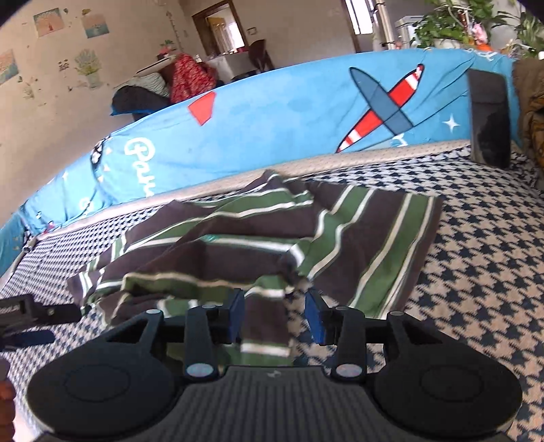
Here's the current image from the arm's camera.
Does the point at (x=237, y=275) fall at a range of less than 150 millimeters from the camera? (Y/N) N
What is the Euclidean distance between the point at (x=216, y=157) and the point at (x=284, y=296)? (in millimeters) 320 millimeters
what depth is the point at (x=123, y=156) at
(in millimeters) 480 millimeters
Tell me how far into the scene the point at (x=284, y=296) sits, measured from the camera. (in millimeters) 210 millimeters
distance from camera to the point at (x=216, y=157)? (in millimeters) 438 millimeters
